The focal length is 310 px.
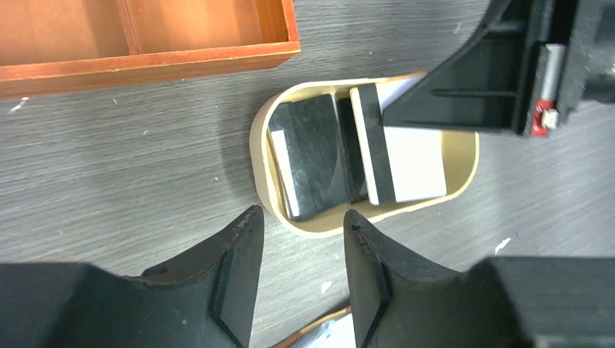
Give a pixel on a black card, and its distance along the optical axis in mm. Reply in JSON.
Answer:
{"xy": [315, 156], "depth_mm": 222}

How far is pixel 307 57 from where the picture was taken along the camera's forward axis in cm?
23.6

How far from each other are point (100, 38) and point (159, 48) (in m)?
0.032

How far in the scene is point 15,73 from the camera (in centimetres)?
13.2

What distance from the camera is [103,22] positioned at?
7.09 inches

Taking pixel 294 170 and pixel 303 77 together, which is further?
pixel 303 77

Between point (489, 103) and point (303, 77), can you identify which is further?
point (303, 77)

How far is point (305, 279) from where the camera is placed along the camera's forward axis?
25.7 centimetres

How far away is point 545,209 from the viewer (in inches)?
15.23

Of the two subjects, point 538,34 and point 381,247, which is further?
point 538,34

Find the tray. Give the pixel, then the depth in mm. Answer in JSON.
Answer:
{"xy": [327, 228], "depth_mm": 212}

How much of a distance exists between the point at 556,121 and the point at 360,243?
14.5cm

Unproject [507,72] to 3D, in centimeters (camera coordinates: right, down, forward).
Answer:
(11.8, -6.2, 18.4)

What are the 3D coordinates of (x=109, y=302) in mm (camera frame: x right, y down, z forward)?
(-25, 16, 39)

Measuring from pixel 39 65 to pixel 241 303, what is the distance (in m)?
0.135

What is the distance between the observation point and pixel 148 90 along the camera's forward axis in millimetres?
195

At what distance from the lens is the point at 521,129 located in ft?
0.587

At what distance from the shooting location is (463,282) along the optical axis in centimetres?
4.1

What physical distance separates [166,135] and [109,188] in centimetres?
4.7
